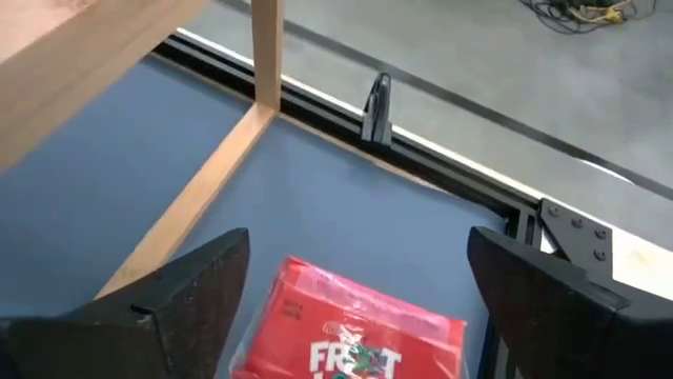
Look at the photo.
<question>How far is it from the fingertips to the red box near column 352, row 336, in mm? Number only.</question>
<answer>31</answer>
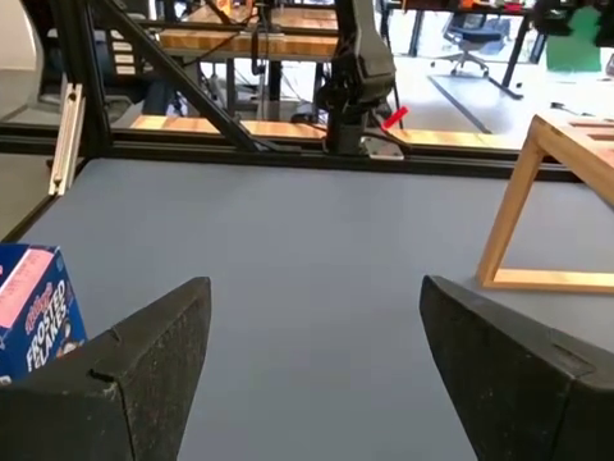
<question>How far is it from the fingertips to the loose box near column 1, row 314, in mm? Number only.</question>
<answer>163</answer>
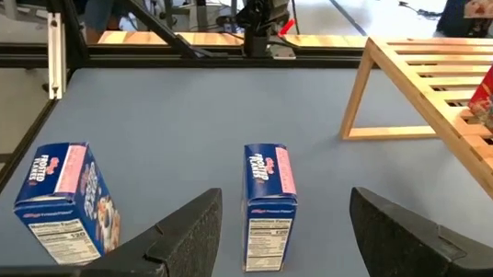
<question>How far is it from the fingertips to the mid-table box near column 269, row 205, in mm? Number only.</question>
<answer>136</answer>
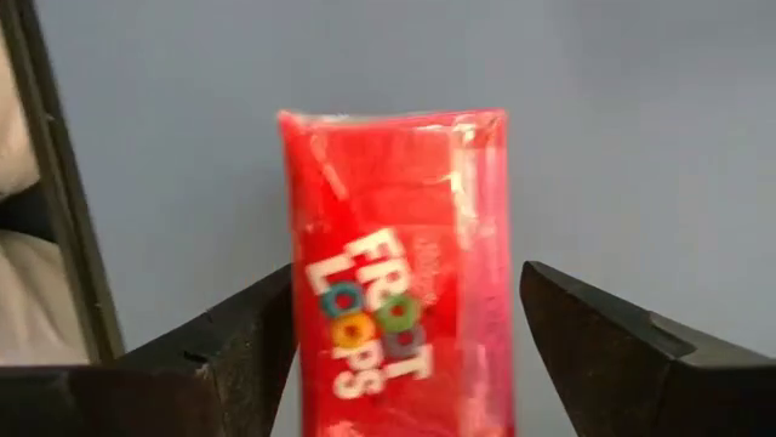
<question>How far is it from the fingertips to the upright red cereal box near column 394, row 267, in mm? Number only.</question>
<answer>39</answer>
